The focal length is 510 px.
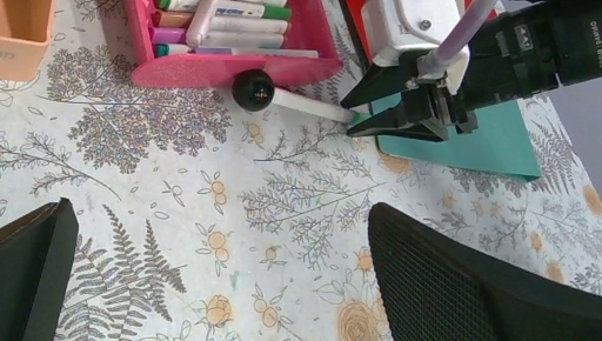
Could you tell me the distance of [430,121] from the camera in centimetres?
33.7

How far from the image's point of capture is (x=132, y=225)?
295 millimetres

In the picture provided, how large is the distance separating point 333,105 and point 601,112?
52.0 centimetres

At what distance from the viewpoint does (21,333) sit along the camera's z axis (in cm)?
10.4

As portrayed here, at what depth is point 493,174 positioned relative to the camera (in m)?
0.57

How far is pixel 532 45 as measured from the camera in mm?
334

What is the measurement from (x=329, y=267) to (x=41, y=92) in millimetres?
233

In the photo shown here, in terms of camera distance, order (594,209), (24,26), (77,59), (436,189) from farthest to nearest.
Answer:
(594,209) > (436,189) > (77,59) > (24,26)

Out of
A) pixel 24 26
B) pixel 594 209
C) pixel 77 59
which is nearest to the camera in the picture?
pixel 24 26

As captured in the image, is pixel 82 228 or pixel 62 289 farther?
pixel 82 228

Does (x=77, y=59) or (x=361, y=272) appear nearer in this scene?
(x=77, y=59)

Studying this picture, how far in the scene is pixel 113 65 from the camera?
32.1 centimetres

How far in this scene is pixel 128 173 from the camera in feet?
1.00

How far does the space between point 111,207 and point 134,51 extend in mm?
115

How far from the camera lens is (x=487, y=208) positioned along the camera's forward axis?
1.782ft

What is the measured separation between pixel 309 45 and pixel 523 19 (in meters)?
0.16

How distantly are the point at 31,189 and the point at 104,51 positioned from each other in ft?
0.36

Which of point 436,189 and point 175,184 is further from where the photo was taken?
point 436,189

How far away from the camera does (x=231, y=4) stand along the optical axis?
0.38 m

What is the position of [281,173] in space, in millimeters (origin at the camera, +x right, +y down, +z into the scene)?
(-16, 2, 384)

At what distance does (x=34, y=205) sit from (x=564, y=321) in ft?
0.86

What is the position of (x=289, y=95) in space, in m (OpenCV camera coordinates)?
(-0.010, -0.057, 0.388)

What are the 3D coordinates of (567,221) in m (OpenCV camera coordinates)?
(0.304, 0.058, 0.638)
